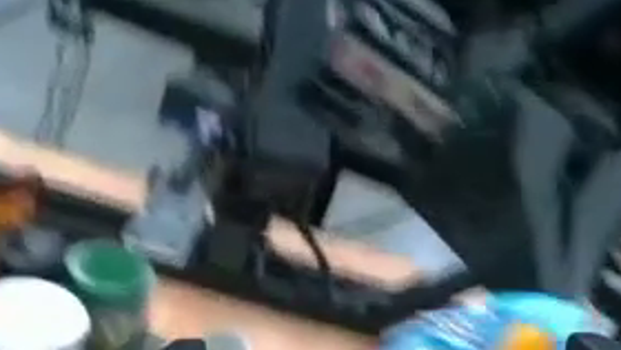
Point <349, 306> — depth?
Somewhere near 0.587 m.

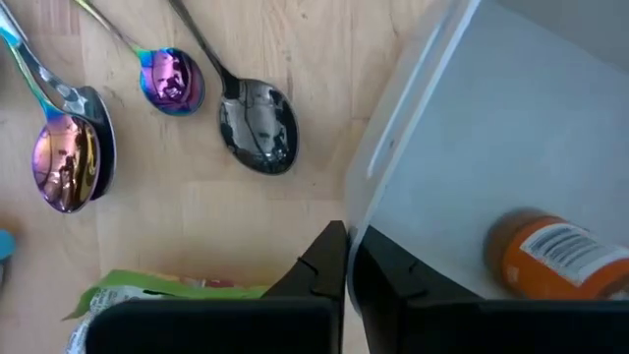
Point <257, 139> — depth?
Somewhere near 0.155 m.

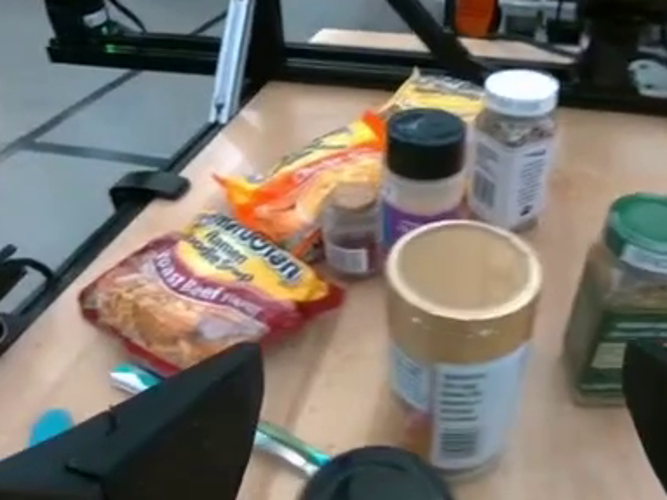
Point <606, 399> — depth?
Somewhere near 0.276 m.

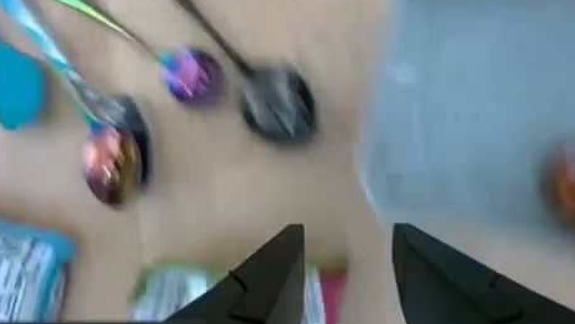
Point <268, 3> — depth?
Somewhere near 0.222 m.

